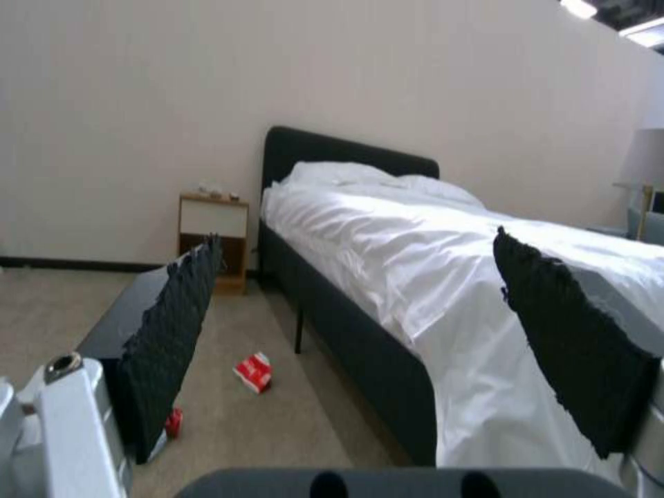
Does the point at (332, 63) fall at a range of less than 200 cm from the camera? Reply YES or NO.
NO
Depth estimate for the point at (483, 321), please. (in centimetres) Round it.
55
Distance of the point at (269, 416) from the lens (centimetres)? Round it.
111
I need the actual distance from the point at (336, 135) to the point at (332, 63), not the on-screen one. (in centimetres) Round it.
38
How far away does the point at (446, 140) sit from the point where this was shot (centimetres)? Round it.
291
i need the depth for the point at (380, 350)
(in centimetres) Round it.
86
